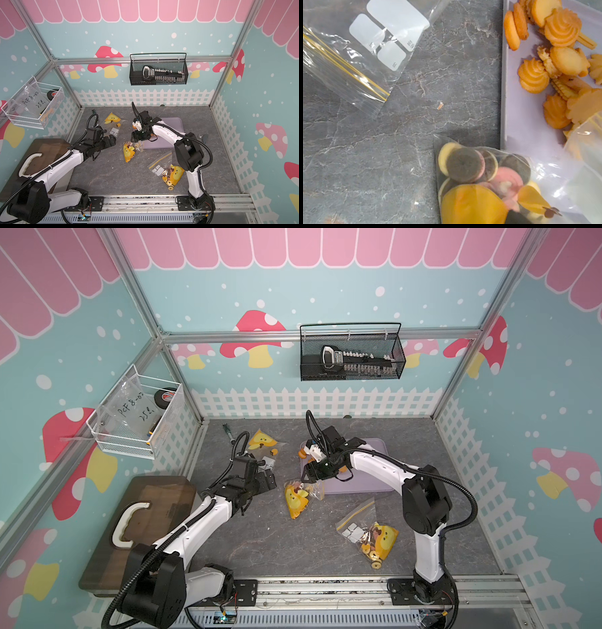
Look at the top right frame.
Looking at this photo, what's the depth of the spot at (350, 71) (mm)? 166 mm
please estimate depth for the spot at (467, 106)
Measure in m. 0.251 m
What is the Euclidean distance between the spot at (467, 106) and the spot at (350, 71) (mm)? 130 mm
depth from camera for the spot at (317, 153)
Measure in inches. 6.4 in
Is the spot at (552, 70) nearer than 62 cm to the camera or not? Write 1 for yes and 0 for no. 1
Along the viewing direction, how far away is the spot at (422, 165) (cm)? 21.3 cm
